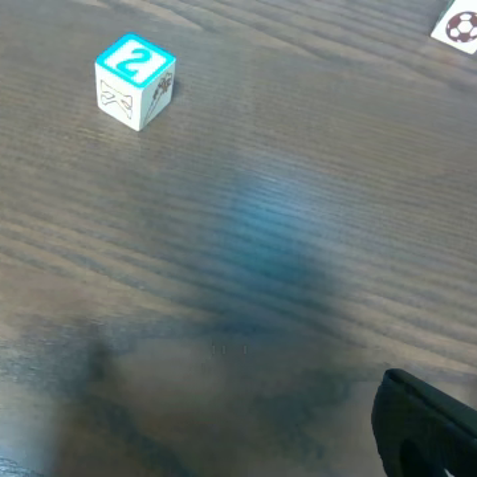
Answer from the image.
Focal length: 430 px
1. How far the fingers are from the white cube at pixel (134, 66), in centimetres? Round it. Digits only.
16
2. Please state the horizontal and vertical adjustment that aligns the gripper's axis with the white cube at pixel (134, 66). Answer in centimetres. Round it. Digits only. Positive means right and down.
[-2, -6]
